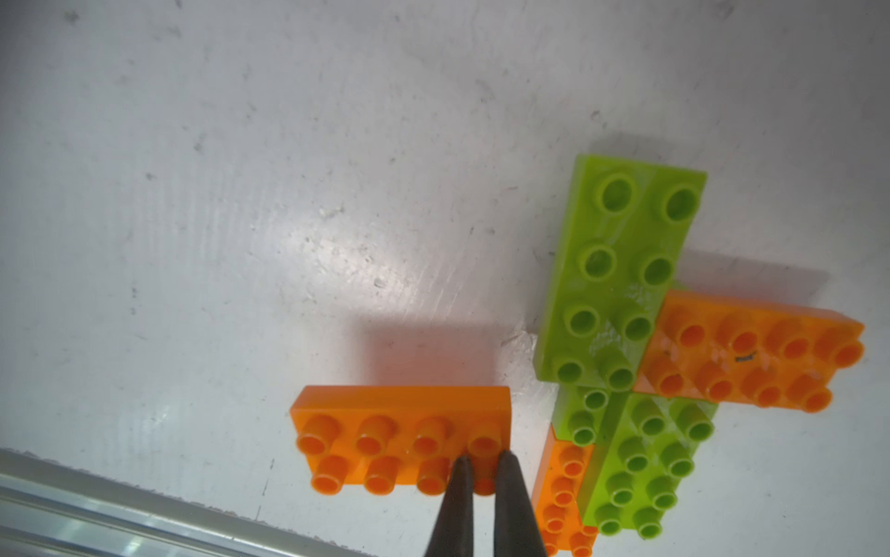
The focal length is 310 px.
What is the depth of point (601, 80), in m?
0.089
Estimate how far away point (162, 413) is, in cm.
12.8
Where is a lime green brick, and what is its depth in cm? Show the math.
Location: (632, 210)
Edges: (594, 385), (642, 163)
Apparent size = √((642 − 594)² + (385 − 163)²) = 227 px
Physical size ≈ 6.4 cm
Distance = focal length × physical size ÷ apparent size = 310 × 6.4 ÷ 227 = 8.7 cm
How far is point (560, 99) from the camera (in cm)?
9.0
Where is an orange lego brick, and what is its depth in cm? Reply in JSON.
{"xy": [378, 437], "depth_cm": 8.9}
